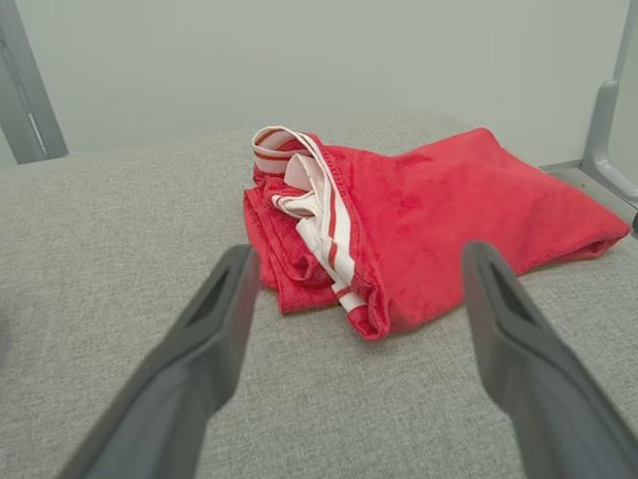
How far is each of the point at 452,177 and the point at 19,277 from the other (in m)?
0.270

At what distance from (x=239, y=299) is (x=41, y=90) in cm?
77.5

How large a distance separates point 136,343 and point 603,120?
1.024 meters

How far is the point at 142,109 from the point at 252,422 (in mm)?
661

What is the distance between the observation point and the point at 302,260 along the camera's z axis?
0.920 feet

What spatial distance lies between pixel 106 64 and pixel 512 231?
653 millimetres

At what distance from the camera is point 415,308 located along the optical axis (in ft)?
0.837

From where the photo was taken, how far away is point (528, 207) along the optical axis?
0.988 feet

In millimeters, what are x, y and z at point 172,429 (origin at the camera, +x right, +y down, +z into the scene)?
(-19, 25, 68)

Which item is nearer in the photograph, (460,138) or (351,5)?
(460,138)

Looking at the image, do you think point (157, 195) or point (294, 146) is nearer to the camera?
point (294, 146)

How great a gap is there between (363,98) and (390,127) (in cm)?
37.0

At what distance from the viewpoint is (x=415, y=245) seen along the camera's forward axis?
0.919 ft

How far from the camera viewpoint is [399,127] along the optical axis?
0.498m

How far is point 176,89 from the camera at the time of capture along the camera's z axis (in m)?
0.769

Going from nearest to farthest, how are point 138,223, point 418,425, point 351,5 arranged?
point 418,425 < point 138,223 < point 351,5

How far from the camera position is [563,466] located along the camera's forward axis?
64 millimetres

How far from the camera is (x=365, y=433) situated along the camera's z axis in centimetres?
21.7

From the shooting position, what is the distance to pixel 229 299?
9.0 cm

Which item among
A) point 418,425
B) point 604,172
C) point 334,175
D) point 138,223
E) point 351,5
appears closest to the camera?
point 418,425

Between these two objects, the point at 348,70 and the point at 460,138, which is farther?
the point at 348,70

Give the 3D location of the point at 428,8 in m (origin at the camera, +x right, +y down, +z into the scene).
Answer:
(0.175, -0.368, 0.786)

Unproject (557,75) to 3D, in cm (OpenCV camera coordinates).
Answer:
(44.3, -30.4, 91.0)
